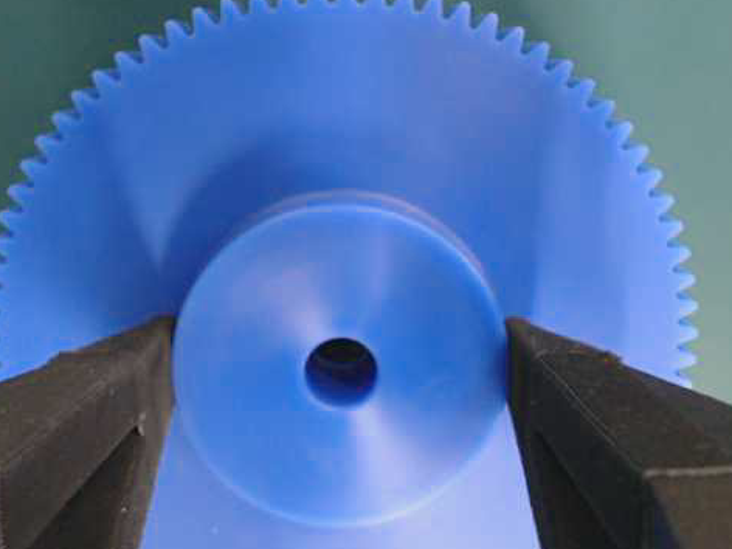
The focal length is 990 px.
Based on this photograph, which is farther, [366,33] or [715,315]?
[715,315]

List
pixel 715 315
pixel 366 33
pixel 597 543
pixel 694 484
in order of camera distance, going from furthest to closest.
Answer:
pixel 715 315
pixel 366 33
pixel 597 543
pixel 694 484

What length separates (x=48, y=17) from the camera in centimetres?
19.1

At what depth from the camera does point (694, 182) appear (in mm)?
205

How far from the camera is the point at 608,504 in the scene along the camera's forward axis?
0.11 m

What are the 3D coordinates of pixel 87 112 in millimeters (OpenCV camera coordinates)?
(-45, -26, 161)

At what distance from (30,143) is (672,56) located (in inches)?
5.08

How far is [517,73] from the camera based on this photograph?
0.536 feet

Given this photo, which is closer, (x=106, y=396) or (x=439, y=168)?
(x=106, y=396)

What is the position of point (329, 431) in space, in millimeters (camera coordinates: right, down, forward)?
(-6, 25, 159)

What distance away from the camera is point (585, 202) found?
168 mm

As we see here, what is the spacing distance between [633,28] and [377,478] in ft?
0.34

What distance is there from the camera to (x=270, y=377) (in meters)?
0.16

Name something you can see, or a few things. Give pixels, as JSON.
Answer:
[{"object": "large gear", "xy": [351, 141]}]

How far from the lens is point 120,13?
192 mm

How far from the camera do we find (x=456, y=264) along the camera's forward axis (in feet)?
0.50

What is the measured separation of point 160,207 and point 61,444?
6.1 centimetres

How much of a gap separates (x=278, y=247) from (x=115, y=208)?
0.03 m
